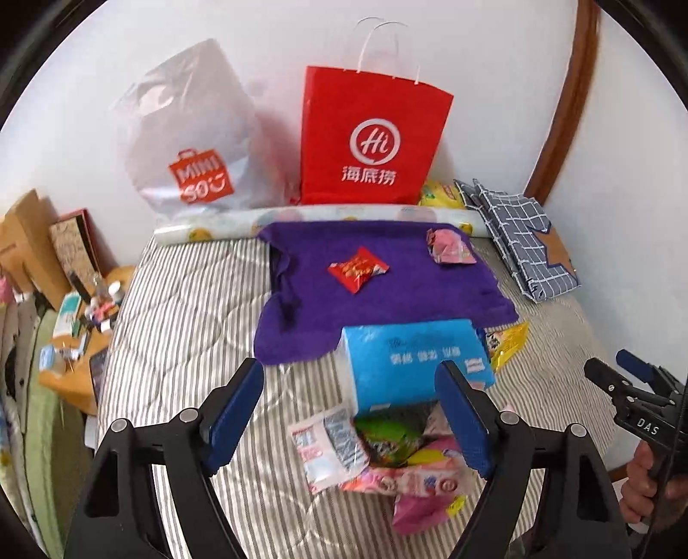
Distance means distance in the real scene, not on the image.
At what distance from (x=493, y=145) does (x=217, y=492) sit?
2.779 feet

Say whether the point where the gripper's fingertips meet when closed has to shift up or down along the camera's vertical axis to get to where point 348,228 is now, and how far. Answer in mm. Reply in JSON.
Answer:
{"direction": "up", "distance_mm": 140}

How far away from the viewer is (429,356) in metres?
0.247

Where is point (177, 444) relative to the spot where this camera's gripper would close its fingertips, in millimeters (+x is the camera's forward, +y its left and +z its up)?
(-76, 49, -9)

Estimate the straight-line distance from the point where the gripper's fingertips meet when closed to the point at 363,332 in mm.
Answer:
128

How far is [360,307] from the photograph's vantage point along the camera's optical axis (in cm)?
34.7

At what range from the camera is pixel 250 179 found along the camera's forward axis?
0.359m

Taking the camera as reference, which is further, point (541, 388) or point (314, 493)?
point (541, 388)

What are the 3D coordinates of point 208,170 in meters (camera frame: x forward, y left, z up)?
(0.323, 0.210, 0.183)

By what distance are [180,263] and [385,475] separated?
39.3 centimetres

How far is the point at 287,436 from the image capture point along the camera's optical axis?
0.756ft

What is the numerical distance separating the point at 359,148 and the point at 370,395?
14.55 inches

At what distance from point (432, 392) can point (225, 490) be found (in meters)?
0.223

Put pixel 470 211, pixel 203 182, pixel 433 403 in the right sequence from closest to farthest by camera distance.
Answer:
pixel 433 403 < pixel 203 182 < pixel 470 211

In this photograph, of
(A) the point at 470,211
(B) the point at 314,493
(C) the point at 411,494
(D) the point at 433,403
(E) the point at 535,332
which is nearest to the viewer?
(C) the point at 411,494

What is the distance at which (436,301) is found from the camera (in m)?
0.375

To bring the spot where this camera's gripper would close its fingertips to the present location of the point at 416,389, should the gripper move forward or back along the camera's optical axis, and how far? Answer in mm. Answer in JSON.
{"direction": "forward", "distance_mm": 94}

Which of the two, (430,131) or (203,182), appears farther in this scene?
(430,131)

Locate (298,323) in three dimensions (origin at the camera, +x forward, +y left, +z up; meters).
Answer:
(0.315, 0.062, -0.036)

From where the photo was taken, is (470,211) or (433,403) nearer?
(433,403)

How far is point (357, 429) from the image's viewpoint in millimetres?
214

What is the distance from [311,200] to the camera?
453 mm

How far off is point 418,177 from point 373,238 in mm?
150

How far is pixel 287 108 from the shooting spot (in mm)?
404

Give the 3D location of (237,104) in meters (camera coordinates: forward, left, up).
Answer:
(0.266, 0.151, 0.254)

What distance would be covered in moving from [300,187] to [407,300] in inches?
11.11

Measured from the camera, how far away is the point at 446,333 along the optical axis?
27.0 cm
